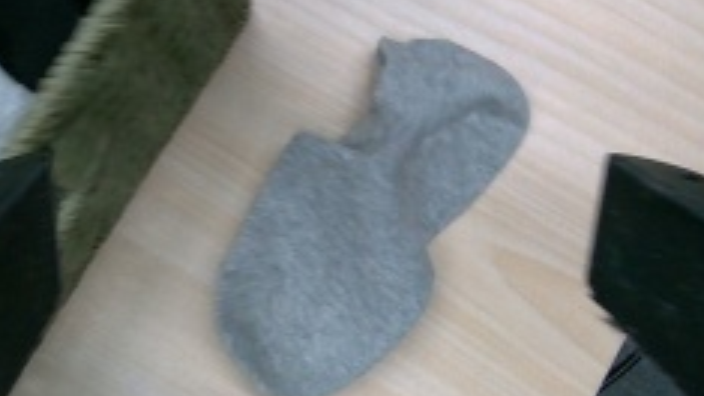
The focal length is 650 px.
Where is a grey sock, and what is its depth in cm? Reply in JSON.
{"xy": [325, 280], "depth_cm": 24.6}
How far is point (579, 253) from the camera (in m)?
0.248
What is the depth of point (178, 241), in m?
0.254
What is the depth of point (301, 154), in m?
0.249
